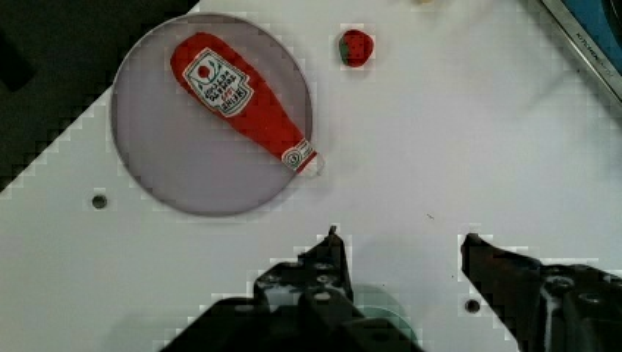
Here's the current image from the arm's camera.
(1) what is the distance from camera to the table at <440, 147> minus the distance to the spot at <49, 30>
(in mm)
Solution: -616 millimetres
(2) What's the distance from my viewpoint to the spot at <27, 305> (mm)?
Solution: 533 millimetres
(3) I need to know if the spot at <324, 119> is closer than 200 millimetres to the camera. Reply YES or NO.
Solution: NO
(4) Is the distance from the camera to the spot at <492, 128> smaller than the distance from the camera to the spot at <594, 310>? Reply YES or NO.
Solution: NO
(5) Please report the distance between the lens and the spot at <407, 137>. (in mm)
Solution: 560 millimetres
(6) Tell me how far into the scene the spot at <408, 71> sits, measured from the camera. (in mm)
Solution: 557 millimetres
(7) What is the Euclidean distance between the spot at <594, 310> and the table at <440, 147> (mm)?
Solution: 467 millimetres
